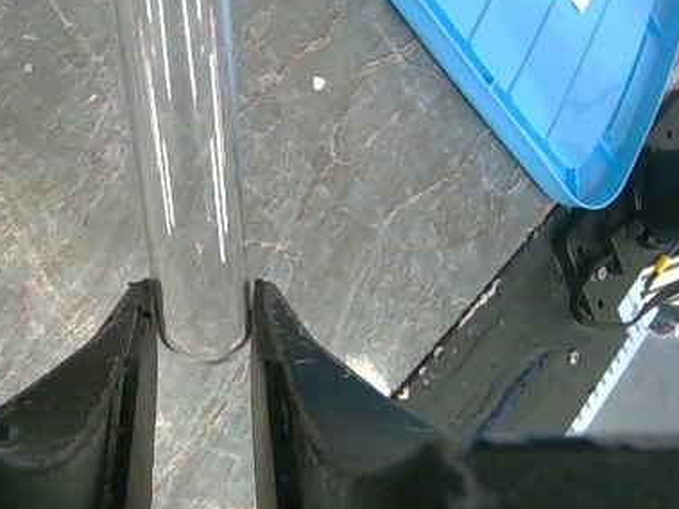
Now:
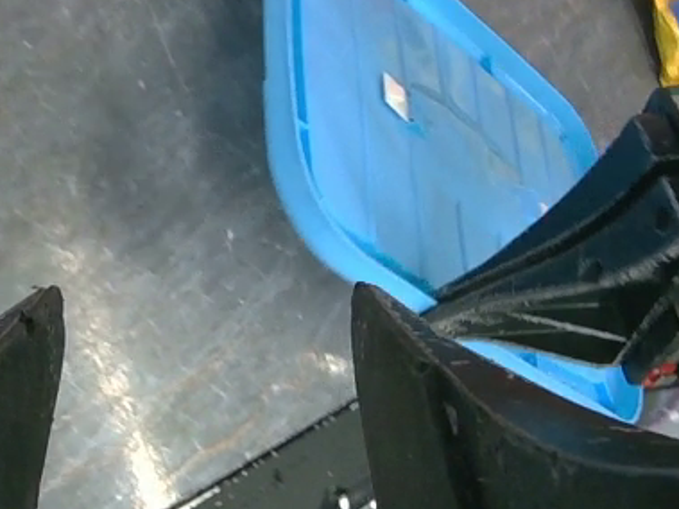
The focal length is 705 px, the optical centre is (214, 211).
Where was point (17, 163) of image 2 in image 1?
out of view
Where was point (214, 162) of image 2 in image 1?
hidden
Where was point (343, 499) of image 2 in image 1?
out of view
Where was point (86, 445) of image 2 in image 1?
out of view
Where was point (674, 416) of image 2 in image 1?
out of view
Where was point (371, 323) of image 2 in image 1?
on the gripper
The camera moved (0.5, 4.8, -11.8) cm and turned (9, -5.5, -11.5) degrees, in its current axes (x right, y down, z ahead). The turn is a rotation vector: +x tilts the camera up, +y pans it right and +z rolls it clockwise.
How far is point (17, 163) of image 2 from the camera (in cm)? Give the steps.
Match in image 1: out of view, so can't triangulate
Estimated depth ~ 34.5 cm
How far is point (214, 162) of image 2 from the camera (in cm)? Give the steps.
Match in image 1: hidden, so can't triangulate
Estimated depth ~ 39.7 cm
